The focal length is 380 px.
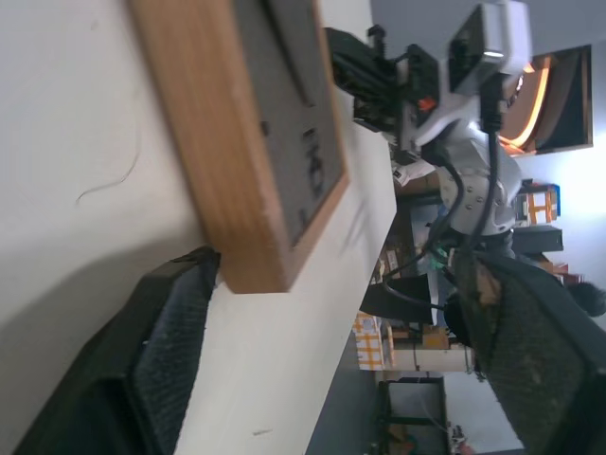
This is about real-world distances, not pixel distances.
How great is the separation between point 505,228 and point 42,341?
1.074ft

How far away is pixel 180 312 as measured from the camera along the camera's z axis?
7.2 centimetres

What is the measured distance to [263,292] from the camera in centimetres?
11.1

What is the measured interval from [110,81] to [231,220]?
0.04 metres

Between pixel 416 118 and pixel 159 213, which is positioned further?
pixel 416 118

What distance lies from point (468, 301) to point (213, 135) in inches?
2.90

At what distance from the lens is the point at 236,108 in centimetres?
8.8

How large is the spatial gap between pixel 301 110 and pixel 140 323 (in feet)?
0.31

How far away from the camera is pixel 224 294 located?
0.13m

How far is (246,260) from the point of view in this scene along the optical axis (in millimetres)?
107

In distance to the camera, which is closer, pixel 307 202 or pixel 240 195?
pixel 240 195

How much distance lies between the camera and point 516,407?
73 millimetres

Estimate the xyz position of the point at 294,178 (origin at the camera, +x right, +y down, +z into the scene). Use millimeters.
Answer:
(-3, -16, 119)

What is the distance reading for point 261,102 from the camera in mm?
99

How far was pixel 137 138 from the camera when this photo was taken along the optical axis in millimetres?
89

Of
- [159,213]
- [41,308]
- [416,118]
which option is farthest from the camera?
[416,118]

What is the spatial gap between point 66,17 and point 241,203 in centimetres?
5.3

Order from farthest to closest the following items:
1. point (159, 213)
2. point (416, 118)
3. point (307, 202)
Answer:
point (416, 118), point (307, 202), point (159, 213)

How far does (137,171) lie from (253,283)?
1.76 inches

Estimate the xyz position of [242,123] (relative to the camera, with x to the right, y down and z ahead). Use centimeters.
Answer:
(-1.4, -2.5, 8.9)

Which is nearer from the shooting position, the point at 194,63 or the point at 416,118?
the point at 194,63

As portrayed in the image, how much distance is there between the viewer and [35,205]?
2.64 inches

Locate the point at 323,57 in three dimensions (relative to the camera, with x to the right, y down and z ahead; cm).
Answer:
(0.9, -7.9, 17.0)
